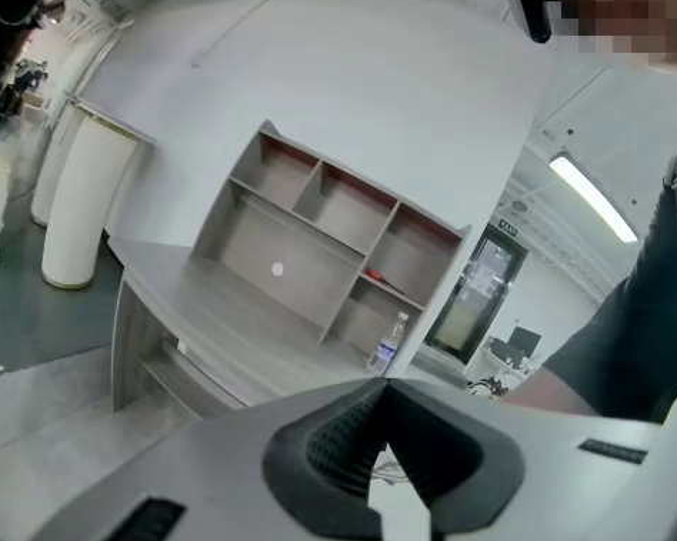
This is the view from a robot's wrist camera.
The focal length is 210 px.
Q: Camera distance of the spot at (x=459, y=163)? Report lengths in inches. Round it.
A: 29
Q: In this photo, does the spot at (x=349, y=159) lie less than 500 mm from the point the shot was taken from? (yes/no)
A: No
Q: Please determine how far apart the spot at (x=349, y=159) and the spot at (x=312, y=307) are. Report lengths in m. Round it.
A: 0.62
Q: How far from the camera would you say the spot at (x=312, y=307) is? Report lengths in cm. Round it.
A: 85
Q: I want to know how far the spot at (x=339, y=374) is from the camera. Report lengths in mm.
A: 569
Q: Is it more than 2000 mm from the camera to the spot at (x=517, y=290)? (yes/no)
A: Yes
